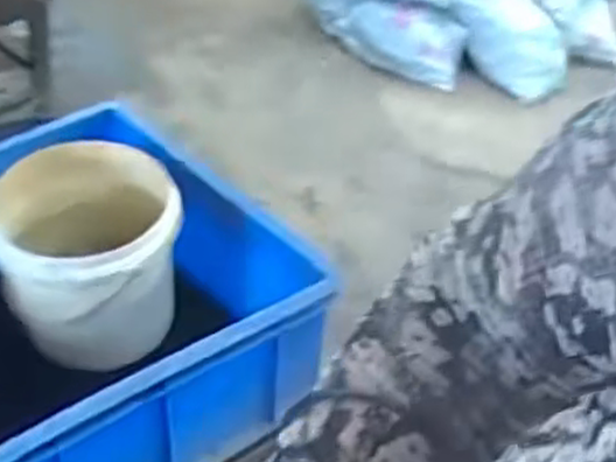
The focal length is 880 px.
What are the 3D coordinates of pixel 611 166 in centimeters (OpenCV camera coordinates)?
(9.0, -1.9, 26.3)

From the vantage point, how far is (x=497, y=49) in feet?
8.64

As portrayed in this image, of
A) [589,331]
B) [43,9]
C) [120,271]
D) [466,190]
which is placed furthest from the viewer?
[466,190]

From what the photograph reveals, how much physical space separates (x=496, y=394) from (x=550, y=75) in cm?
245.3

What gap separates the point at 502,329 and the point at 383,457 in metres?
0.07

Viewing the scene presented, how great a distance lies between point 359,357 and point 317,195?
1786mm

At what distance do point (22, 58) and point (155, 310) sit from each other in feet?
5.39

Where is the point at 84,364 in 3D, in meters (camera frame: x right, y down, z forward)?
(-0.202, 0.121, 0.786)

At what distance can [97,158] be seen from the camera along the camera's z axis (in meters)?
0.79

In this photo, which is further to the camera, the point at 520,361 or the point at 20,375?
the point at 20,375

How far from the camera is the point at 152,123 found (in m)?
2.62

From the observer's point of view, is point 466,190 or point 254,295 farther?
point 466,190

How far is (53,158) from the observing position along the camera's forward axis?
763 millimetres

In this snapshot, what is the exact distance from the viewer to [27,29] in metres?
2.13

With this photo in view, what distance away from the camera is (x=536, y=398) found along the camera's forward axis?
1.143 feet

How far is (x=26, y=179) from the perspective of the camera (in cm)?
74.6

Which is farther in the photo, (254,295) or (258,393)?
(254,295)

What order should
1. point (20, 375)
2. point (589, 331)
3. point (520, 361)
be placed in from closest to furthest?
point (589, 331) < point (520, 361) < point (20, 375)

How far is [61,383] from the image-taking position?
804 mm

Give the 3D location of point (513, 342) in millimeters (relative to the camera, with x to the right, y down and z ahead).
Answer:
(75, 41, 324)

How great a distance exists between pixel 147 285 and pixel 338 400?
424mm

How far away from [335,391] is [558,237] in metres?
0.12

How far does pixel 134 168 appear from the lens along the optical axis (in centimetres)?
79.5
